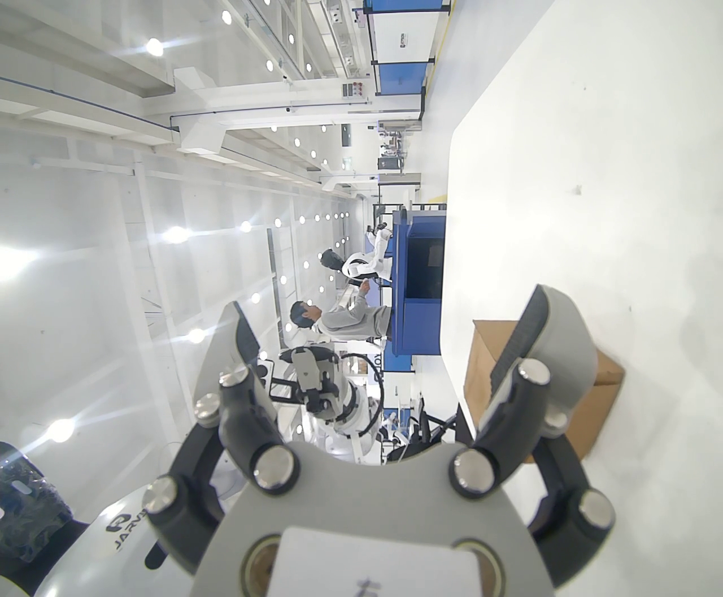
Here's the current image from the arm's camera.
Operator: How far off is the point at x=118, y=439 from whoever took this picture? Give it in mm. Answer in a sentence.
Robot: The range from the camera to the point at x=118, y=439 is 3208 mm.
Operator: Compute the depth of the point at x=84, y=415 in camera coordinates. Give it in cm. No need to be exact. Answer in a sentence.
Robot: The camera is separated from the point at x=84, y=415 by 291 cm.
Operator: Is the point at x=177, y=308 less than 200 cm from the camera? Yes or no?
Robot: no
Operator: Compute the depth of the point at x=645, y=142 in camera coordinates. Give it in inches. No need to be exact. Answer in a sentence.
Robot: Looking through the camera, the point at x=645, y=142 is about 6 in away.
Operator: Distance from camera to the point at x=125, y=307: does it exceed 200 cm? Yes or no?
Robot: yes
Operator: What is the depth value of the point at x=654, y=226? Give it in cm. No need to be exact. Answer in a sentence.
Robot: The estimated depth of the point at x=654, y=226 from the camera is 16 cm.
